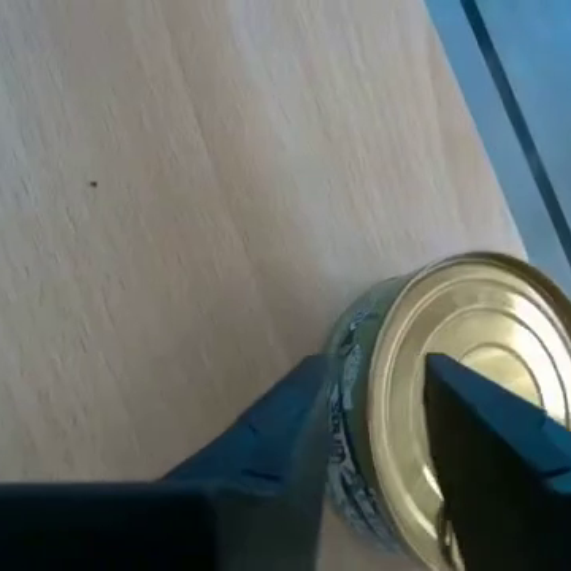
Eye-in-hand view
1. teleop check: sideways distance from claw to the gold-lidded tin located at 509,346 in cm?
right 3.7 cm
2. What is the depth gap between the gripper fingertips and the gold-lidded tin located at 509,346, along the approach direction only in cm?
~3.1 cm
